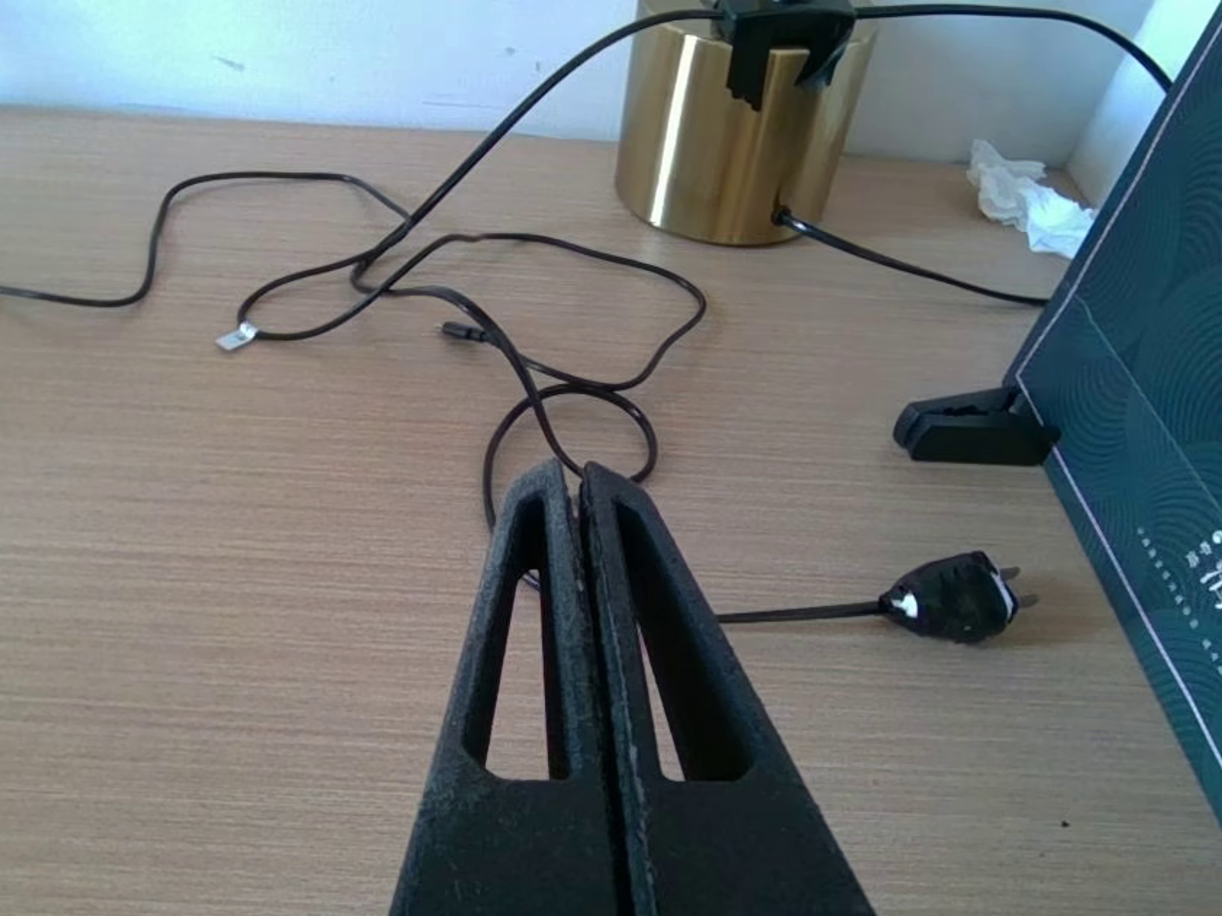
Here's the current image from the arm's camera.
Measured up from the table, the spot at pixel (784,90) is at 8.6 cm.
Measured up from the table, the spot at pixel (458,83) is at 2.8 cm.
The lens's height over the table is 27.1 cm.
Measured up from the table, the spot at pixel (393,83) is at 2.5 cm.
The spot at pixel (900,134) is 1.5 cm above the table.
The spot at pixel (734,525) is 0.0 cm above the table.
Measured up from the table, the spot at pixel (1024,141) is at 1.7 cm.
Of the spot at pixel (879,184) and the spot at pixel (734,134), the spot at pixel (734,134) is higher.
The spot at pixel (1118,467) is 3.3 cm above the table.
